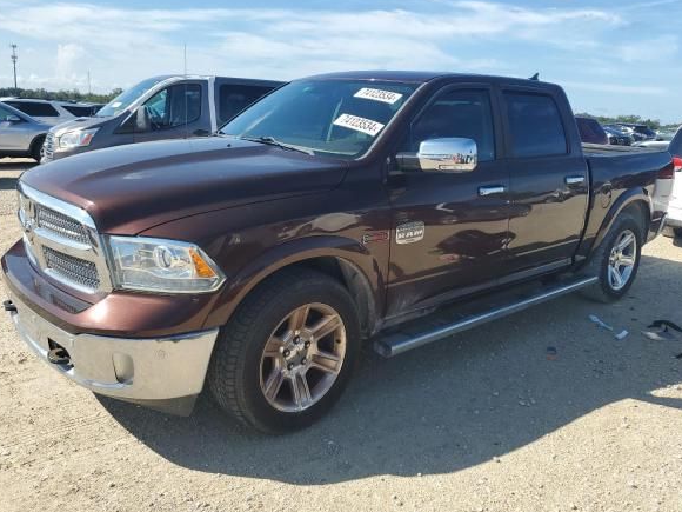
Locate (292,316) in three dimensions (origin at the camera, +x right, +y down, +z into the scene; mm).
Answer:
(-252, 310, 3133)

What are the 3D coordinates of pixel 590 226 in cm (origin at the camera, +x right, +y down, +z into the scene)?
(214, -25, 519)

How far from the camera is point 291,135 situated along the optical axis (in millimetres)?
3943

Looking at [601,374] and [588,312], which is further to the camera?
[588,312]

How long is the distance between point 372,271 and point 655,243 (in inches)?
274

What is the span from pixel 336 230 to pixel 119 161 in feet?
4.08

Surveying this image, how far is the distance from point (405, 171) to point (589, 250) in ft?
8.52

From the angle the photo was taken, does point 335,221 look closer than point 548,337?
Yes

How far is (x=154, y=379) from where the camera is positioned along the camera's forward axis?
272cm

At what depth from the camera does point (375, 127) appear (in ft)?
11.9

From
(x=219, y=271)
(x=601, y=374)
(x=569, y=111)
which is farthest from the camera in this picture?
(x=569, y=111)

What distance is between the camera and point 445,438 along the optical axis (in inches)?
132

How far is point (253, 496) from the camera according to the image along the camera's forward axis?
280 centimetres

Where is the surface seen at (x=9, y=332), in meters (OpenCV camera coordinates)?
(-2.33, 0.54, 4.27)

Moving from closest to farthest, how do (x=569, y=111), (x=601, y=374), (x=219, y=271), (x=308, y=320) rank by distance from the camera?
(x=219, y=271) < (x=308, y=320) < (x=601, y=374) < (x=569, y=111)

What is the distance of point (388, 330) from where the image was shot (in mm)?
3883

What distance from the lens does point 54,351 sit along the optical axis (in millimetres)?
2934

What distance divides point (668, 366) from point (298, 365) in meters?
2.89

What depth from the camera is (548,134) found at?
4763mm

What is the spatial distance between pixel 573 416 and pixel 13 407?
323 cm

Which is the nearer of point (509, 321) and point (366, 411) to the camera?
point (366, 411)

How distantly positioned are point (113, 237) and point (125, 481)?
1.15m

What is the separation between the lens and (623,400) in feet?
12.8
